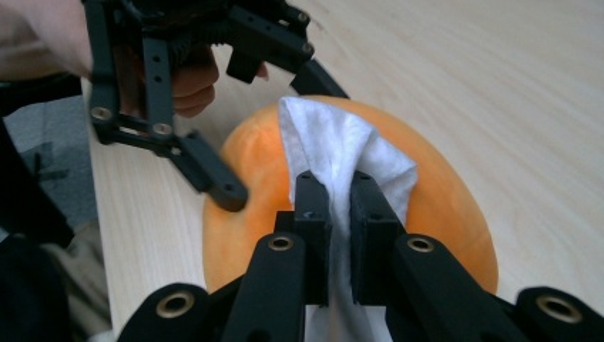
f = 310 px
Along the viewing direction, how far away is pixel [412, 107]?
Around 263 millimetres.

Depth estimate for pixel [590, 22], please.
Close to 313 millimetres.

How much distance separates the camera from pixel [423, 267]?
About 59 millimetres.

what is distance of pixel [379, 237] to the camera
Looks like 72 millimetres.

